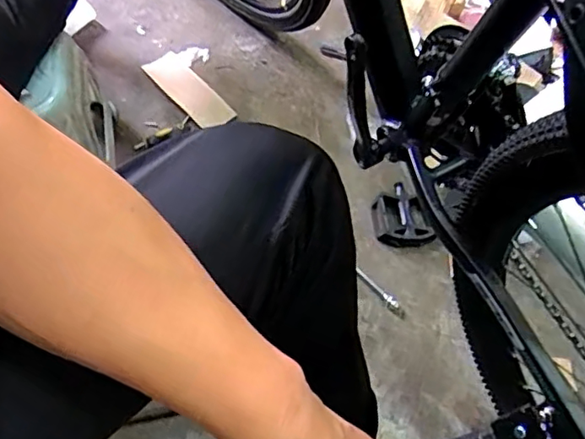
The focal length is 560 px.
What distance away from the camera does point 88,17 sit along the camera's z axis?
1.07 metres

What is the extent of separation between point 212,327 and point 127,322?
43 mm

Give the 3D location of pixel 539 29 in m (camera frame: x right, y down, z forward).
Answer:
(0.455, -0.350, 1.062)

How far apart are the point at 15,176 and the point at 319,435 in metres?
0.20

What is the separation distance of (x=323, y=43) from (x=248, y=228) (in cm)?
87.2

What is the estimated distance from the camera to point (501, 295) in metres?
0.50

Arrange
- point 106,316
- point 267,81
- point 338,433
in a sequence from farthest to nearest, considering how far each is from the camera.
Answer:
1. point 267,81
2. point 338,433
3. point 106,316

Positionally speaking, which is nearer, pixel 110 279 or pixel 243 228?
pixel 110 279

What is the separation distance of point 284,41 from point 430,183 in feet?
2.08

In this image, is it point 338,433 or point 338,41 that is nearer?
point 338,433

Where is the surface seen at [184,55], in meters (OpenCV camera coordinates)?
(-0.207, -0.314, 1.061)

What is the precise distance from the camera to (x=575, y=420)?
45.4cm

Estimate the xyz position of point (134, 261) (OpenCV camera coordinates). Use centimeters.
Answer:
(-7.4, 2.0, 25.9)

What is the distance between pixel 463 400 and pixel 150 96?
71.8 centimetres

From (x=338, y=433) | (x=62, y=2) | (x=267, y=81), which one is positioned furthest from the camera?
(x=267, y=81)

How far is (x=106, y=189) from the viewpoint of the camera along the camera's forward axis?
0.27 m

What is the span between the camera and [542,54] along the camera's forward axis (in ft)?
3.68

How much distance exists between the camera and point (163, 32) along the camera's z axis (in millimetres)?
1102

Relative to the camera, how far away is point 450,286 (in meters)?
0.86

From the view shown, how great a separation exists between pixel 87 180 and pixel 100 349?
7.9 centimetres

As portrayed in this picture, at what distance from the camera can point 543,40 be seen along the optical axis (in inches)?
42.71

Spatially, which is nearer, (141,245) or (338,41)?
(141,245)

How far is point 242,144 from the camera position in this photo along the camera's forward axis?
13.85 inches
